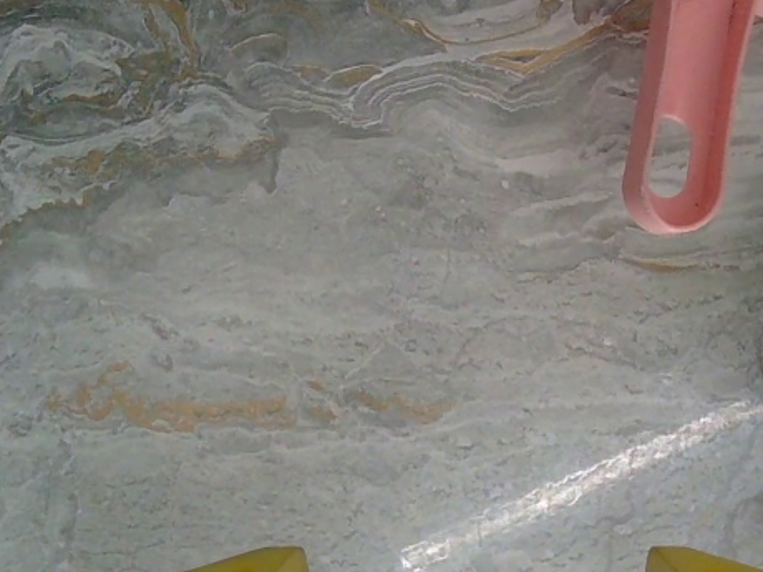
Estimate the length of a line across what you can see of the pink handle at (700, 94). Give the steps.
Actual span ≈ 2.6 cm
Edges: (640, 84), (735, 100)
Span in the image = √((735 - 640)² + (100 - 84)²) = 96 px
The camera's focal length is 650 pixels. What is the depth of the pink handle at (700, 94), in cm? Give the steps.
Depth = focal length · actual span / span in the image = 650 · 2.6 / 96 = 17.6 cm
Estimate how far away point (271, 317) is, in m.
0.204
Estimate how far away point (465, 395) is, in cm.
21.7
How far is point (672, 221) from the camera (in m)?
0.170
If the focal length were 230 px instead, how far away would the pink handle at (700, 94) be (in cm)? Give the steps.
Depth = focal length · actual span / span in the image = 230 · 2.6 / 96 = 6.2 cm
